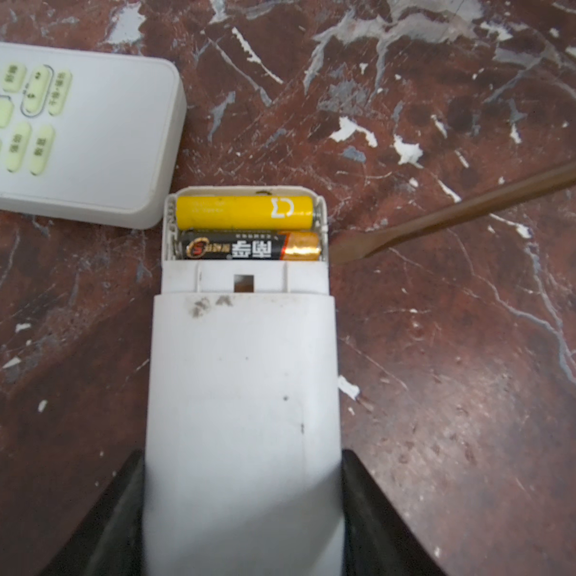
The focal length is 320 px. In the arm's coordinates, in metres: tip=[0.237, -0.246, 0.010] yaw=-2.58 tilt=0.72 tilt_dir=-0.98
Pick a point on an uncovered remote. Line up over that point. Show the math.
Uncovered remote: at (241, 373)
Where the gripper would land: (243, 473)
Error right in the image ~ -0.001 m
Error up in the image ~ 0.027 m
Image right, in the arm's axes = (cos(yaw), sin(yaw)) = (cos(-2.58), sin(-2.58)) = (-0.846, -0.533)
Image up, in the arm's axes = (-sin(yaw), cos(yaw)) = (0.533, -0.846)
Move = error right * image right + error up * image up = -0.001 * (-0.846, -0.533) + 0.027 * (0.533, -0.846) = (0.015, -0.022) m
Target = tip + move = (0.237, -0.246) + (0.015, -0.022) = (0.252, -0.268) m
Length of the move = sqrt(0.015**2 + (-0.022)**2) = 0.027 m
Lined up before the move (within 0.02 m)? 0.027 >= 0.02, so no
